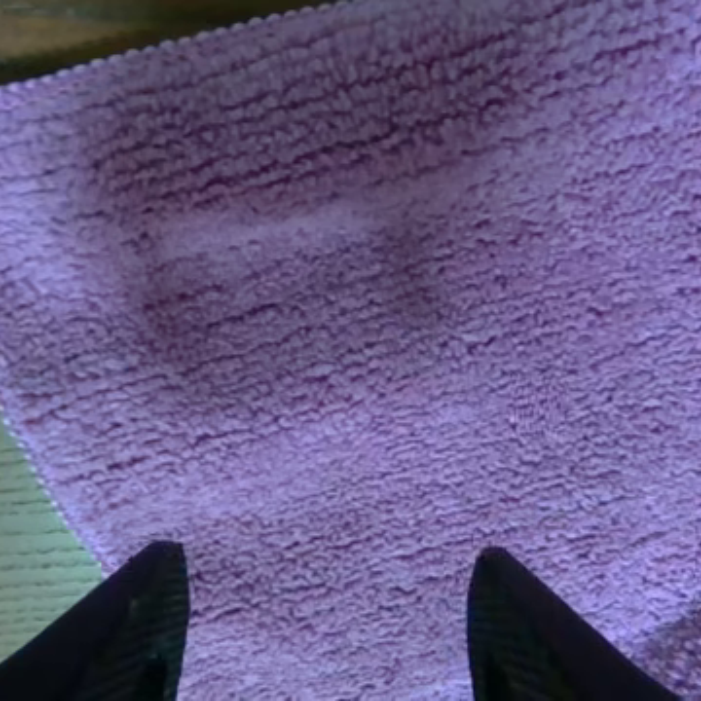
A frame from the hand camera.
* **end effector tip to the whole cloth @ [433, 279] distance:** 6.4 centimeters
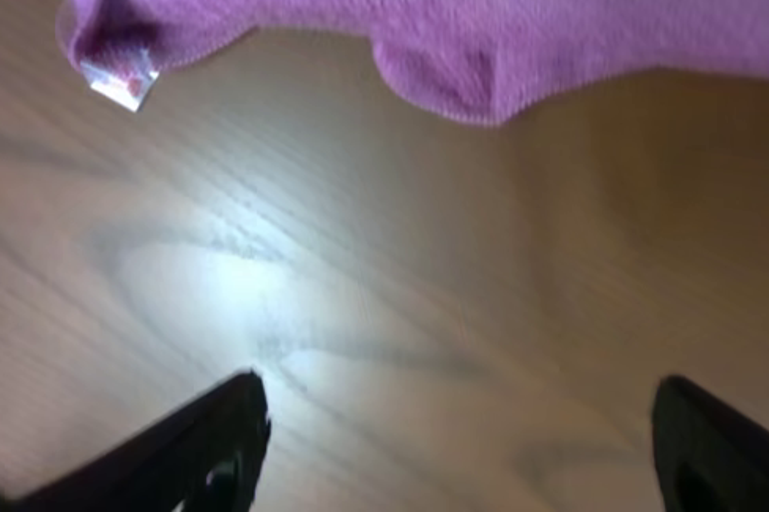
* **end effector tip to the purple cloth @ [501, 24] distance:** 15.9 centimeters
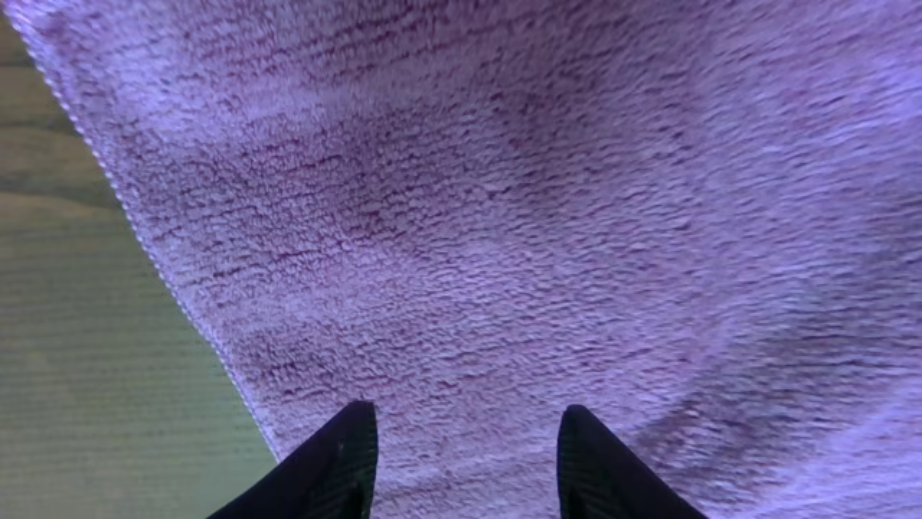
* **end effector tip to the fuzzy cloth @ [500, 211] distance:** 6.1 centimeters
